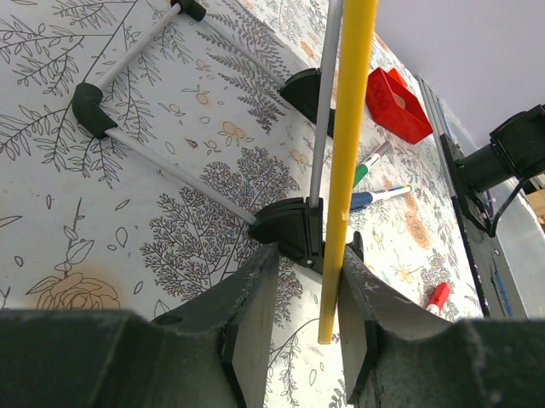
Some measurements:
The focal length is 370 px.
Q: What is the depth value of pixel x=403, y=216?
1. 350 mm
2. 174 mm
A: 1
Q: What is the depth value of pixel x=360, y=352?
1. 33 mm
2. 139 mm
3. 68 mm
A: 3
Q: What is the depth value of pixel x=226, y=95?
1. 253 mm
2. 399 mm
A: 1
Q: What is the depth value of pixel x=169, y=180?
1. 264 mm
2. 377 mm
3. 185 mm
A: 3
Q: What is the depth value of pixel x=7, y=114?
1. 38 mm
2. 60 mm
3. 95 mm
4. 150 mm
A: 4
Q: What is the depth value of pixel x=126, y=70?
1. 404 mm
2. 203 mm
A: 2
